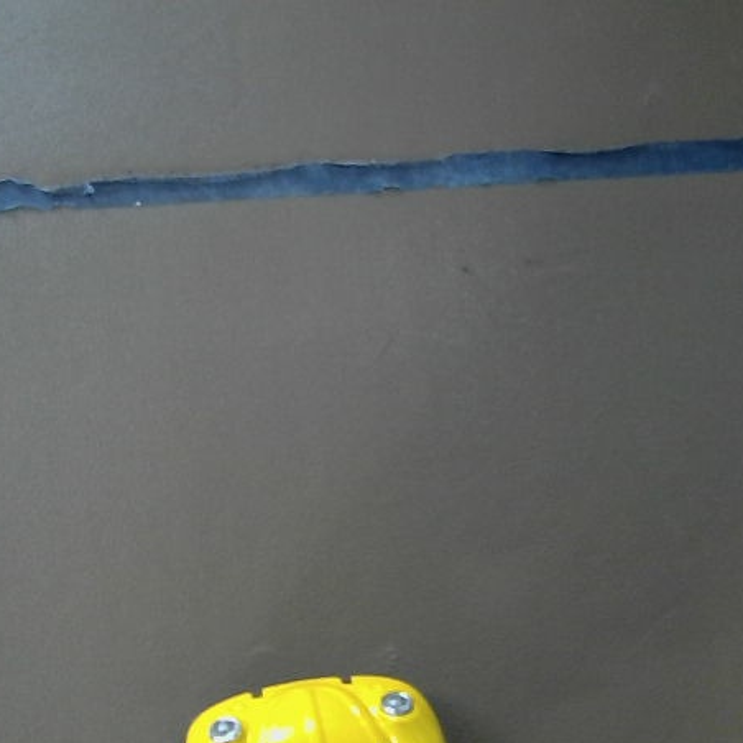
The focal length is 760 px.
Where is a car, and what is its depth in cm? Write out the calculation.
Position in the image: (331, 732)
Opposite edges: (188, 732), (443, 732)
Span in pixels = 443 - 188 = 255 px
Actual span ≈ 4.6 cm
Distance = focal length × actual span / span in pixels = 760 × 4.6 / 255 = 13.7 cm
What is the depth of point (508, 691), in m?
0.164
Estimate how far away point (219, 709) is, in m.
0.141
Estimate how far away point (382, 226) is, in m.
0.191
